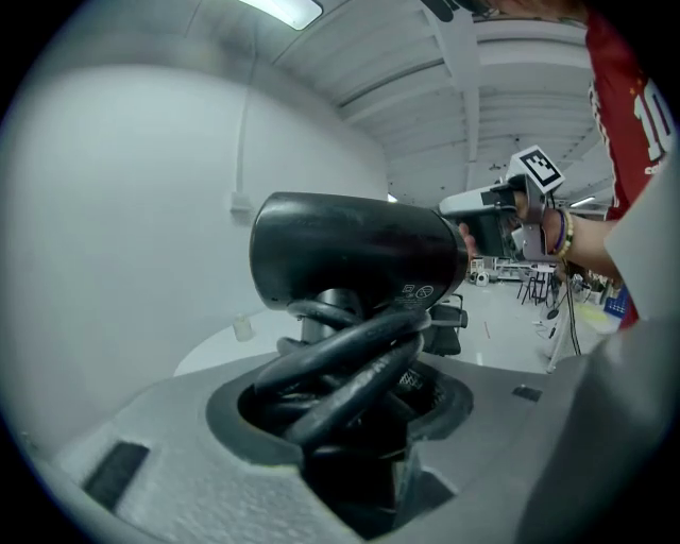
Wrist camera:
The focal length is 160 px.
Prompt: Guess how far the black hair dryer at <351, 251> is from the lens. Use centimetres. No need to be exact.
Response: Depth: 9 centimetres.

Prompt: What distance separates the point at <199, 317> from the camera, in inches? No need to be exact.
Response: Maybe 23 inches.

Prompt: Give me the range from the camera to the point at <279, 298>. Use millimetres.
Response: 102 millimetres.

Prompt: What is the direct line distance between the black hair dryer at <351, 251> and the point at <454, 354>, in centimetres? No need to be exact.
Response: The distance is about 161 centimetres.

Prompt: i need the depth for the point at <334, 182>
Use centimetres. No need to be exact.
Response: The point at <334, 182> sits about 127 centimetres away.

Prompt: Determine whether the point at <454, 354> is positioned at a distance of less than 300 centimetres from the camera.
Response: Yes.

